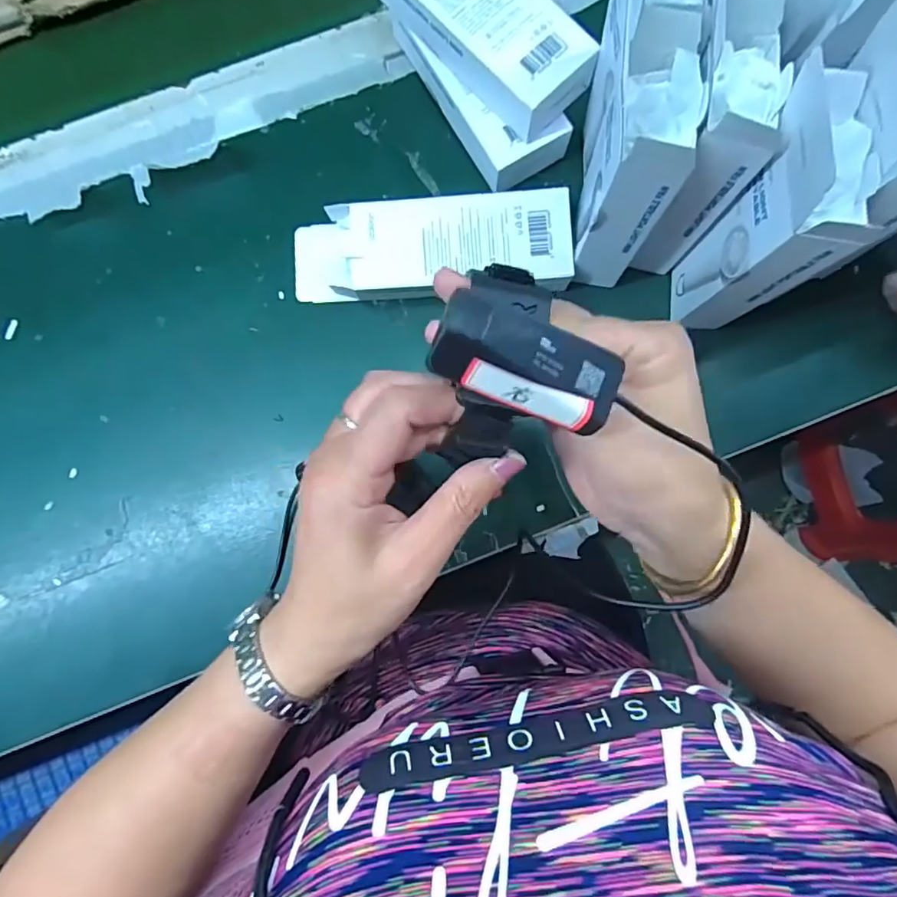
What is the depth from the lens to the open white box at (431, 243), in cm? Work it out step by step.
Edges: (295, 252), (572, 238)
True size across the line of sight ≈ 20.9 cm
Size in pixels = √((572 − 295)² + (252 − 238)²) = 277 px
Focal length ≈ 550 px
Depth = focal length × true size / size in pixels = 550 × 20.9 / 277 = 41.5 cm
